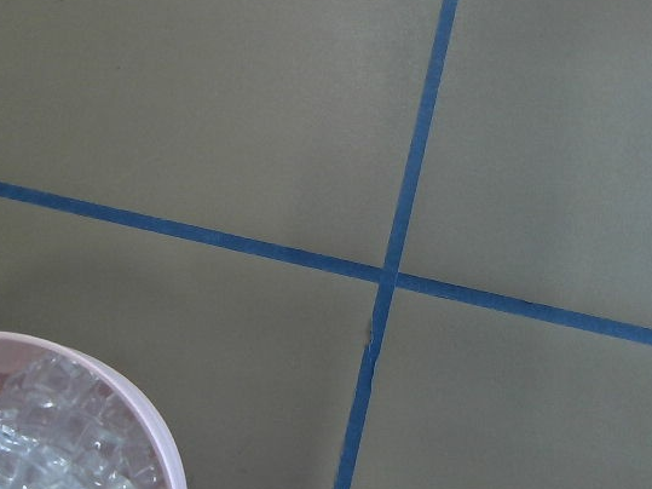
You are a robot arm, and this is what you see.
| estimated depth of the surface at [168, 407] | 14.3 inches. |
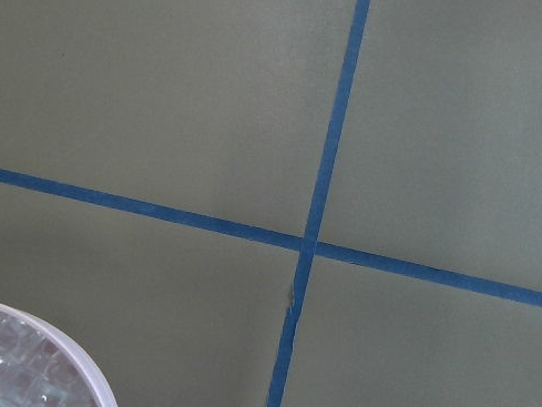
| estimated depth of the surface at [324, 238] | 14.6 inches. |
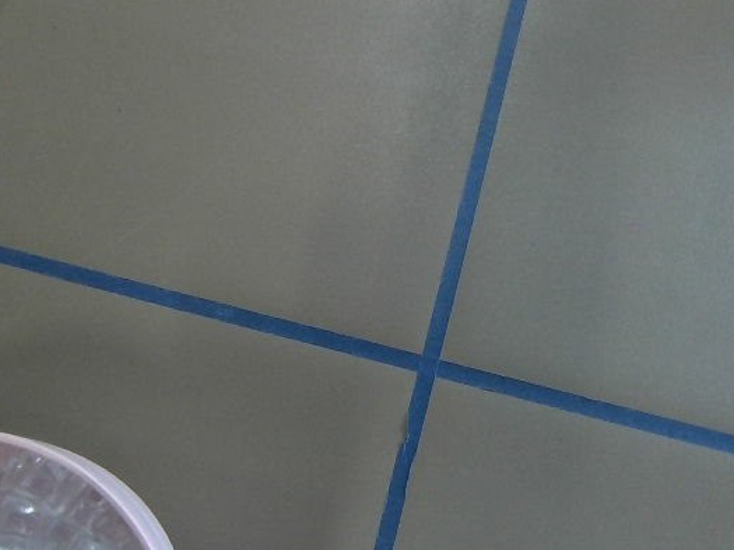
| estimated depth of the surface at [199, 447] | 14.3 inches. |
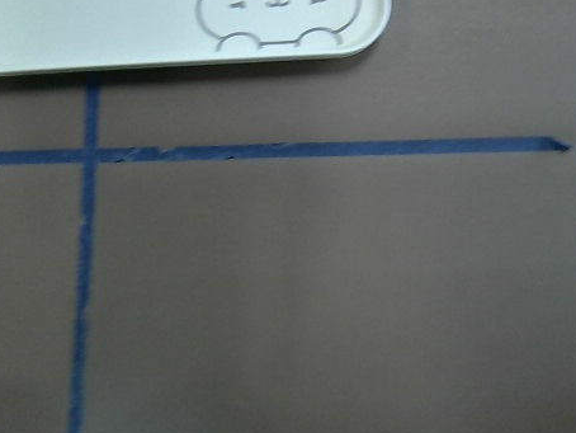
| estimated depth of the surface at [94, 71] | 16.1 inches. |
